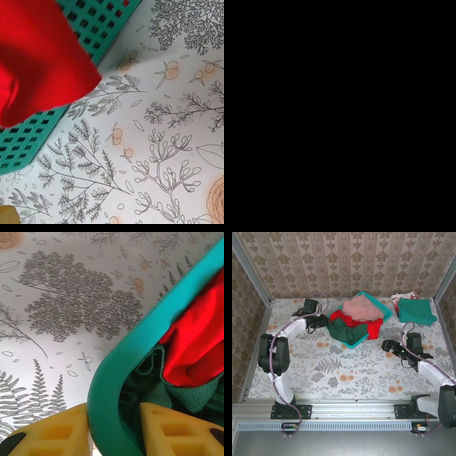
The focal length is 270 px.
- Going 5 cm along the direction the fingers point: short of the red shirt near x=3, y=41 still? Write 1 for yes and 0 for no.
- 1
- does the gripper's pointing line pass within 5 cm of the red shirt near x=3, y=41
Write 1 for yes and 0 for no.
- 0
